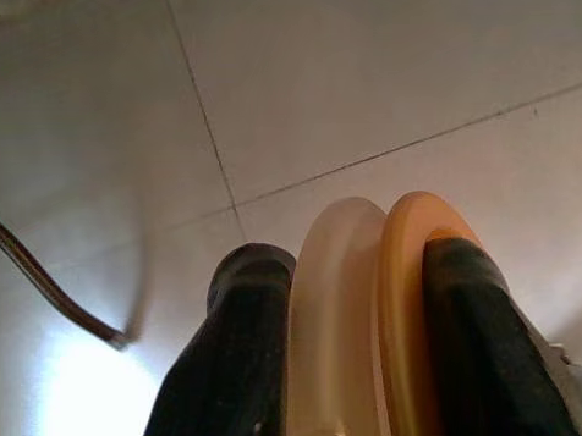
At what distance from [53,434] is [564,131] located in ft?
2.612

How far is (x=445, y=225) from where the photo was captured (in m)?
0.105

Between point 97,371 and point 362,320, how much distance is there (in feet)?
2.227

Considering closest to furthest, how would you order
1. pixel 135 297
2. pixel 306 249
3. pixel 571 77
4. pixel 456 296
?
pixel 456 296
pixel 306 249
pixel 571 77
pixel 135 297

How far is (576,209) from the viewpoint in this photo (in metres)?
0.583

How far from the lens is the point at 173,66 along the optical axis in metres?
0.667

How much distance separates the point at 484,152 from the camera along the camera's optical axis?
60.4 cm

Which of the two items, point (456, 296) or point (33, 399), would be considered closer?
point (456, 296)

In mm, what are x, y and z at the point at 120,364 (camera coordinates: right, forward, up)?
(-228, 664, -197)

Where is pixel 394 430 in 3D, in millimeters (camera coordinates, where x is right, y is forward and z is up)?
(14, 65, -29)

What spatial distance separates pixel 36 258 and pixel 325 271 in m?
0.708

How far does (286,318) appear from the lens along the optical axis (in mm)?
75

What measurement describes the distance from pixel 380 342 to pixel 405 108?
1.920 feet

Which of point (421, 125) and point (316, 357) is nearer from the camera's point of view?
point (316, 357)

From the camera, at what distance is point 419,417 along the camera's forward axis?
63mm

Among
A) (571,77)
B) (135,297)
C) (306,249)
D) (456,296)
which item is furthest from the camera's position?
(135,297)

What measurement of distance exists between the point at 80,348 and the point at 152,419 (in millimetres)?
685

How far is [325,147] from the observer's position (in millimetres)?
640

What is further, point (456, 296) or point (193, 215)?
point (193, 215)

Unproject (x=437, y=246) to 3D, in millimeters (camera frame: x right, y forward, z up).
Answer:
(26, 85, -5)

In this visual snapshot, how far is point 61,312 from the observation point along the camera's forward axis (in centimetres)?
65.0

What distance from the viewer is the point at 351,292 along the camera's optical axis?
0.275 feet

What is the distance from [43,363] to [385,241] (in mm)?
726
